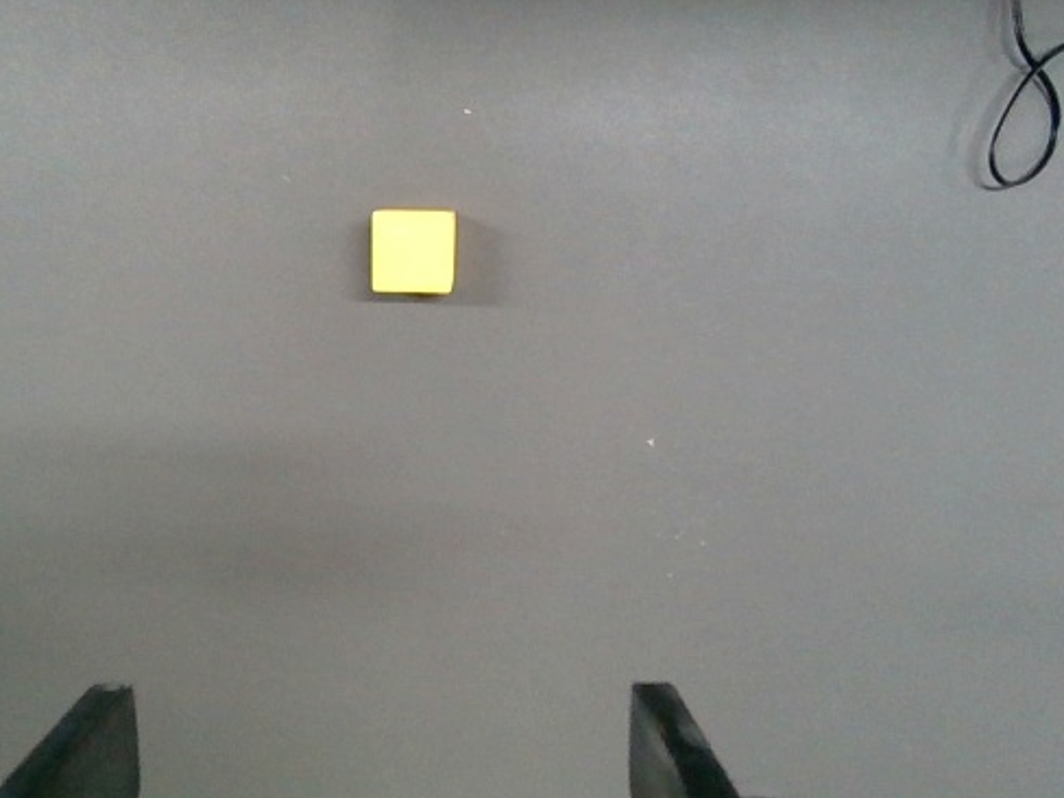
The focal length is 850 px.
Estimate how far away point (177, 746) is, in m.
0.675
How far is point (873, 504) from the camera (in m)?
0.593
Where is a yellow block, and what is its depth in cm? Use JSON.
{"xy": [413, 238], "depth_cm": 52.4}
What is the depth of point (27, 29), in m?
0.558
